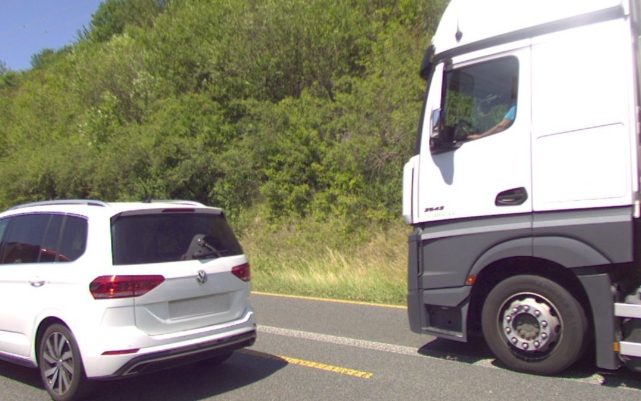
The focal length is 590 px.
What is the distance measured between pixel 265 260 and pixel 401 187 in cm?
1107

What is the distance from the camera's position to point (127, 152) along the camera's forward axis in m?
20.2

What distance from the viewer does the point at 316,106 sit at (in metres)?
17.3

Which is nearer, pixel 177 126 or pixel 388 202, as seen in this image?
pixel 388 202

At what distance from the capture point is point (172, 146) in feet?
61.8

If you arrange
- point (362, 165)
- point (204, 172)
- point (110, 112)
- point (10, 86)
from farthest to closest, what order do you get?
1. point (10, 86)
2. point (110, 112)
3. point (204, 172)
4. point (362, 165)

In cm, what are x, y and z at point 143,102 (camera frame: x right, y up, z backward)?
(-715, 385, -2361)

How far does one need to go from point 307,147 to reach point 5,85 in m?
48.6

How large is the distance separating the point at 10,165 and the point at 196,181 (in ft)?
48.6

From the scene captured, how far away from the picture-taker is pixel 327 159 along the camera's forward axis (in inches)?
639

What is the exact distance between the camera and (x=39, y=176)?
23.0 m

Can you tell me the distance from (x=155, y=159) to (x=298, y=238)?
55.1ft

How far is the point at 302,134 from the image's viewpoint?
53.8 ft

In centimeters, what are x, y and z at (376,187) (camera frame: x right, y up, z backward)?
(140, 32, -1534)

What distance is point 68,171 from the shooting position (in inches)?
844

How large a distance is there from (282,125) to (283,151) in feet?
4.00

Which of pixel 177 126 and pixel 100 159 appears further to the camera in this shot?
pixel 100 159

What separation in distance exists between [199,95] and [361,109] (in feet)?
24.0

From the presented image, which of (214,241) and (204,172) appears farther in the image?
(204,172)

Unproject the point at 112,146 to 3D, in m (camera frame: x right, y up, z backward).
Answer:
(-6.99, 1.77, -19.61)

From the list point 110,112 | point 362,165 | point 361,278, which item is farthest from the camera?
point 110,112

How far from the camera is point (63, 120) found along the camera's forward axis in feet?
94.7

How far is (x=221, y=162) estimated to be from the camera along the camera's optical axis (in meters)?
17.1
